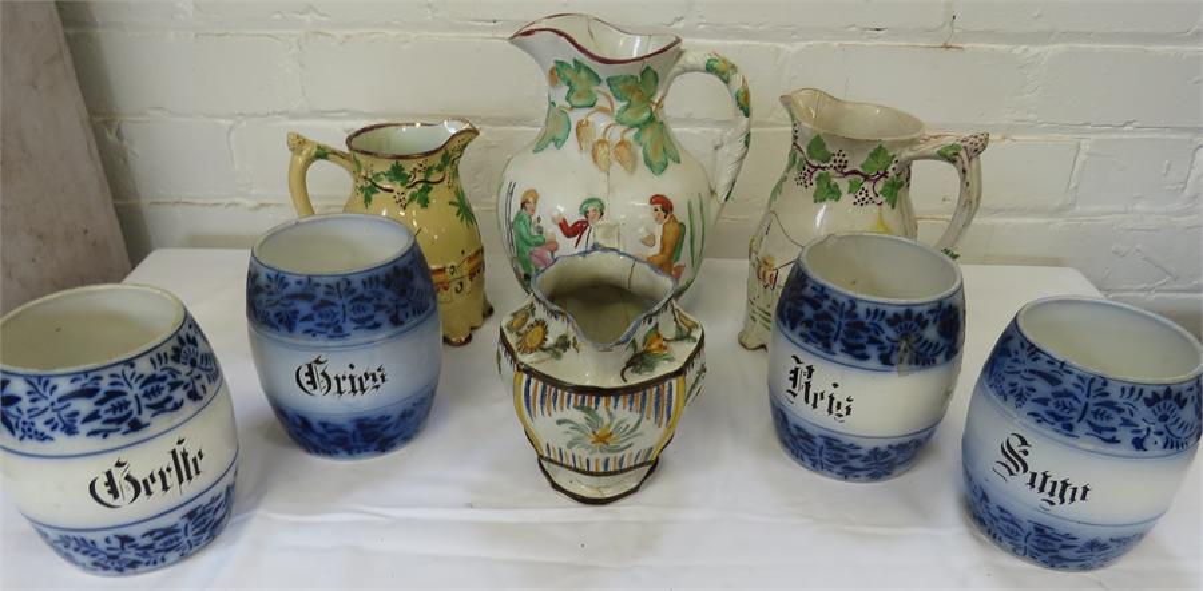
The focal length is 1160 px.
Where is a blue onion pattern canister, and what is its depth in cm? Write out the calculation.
Position in the image: (865, 353)
Opposite edges: (836, 476), (889, 235)
Apparent span = sqrt((889 - 836)**2 + (476 - 235)**2) = 247 px
Actual span ~ 15.5 cm
Depth = focal length * actual span / apparent span = 1160 * 15.5 / 247 = 72.8 cm
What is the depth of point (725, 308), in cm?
97.2
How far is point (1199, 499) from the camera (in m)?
0.755
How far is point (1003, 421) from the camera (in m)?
0.675
